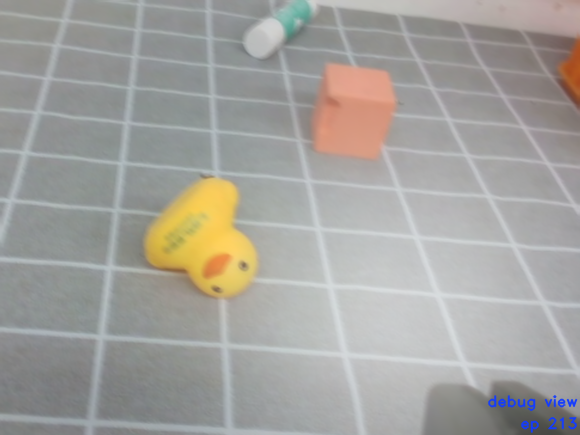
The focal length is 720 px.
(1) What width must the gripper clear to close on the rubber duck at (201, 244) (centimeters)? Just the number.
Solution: 4.5
